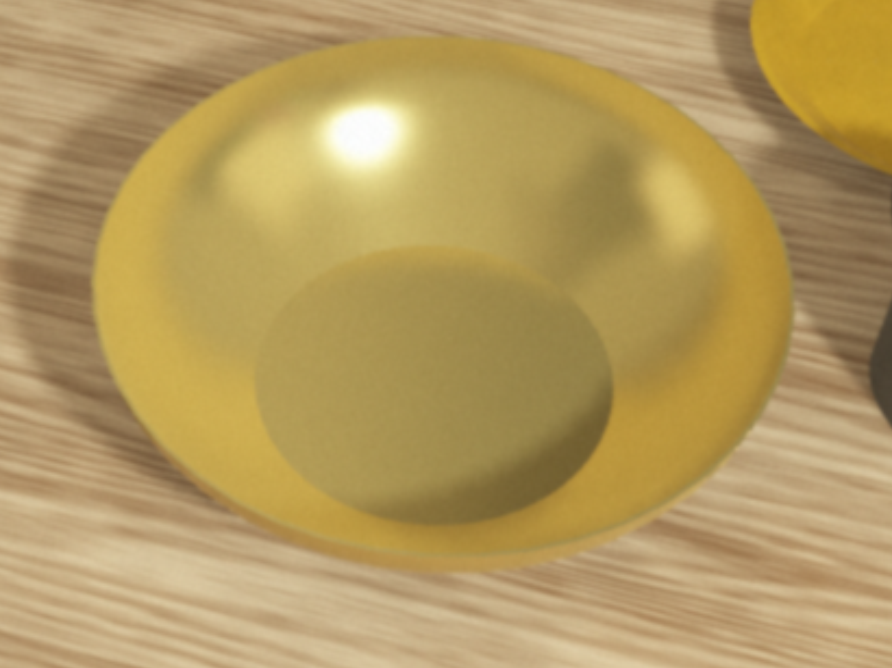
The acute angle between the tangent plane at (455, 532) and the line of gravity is 56 deg.
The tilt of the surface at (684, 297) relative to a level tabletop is 44 deg.
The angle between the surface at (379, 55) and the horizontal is 78 deg.
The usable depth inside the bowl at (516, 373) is 2.1 in.
